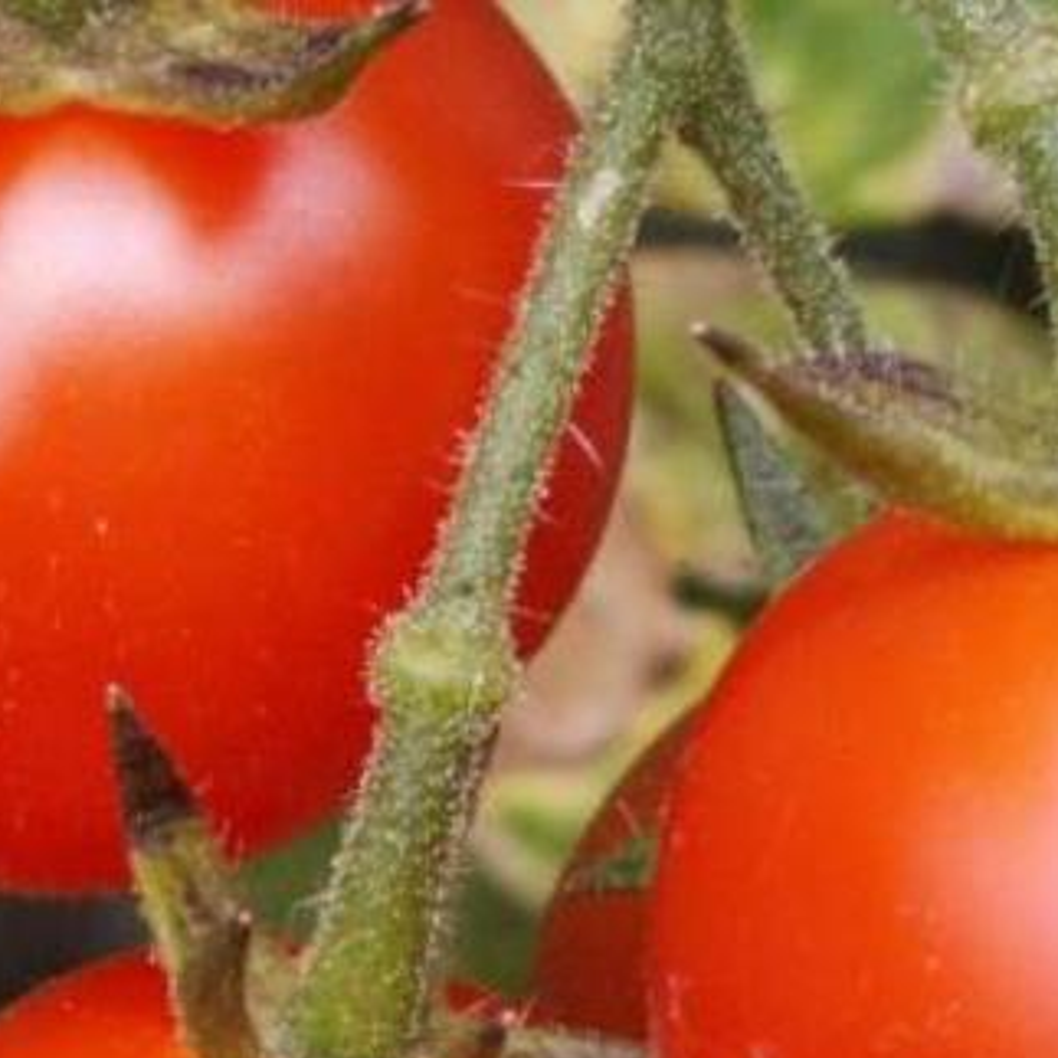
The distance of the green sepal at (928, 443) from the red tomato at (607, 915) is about 1.6 inches.
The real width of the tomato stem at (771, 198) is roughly 0.1 inches.
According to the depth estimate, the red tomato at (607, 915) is 11.9 inches from the camera.
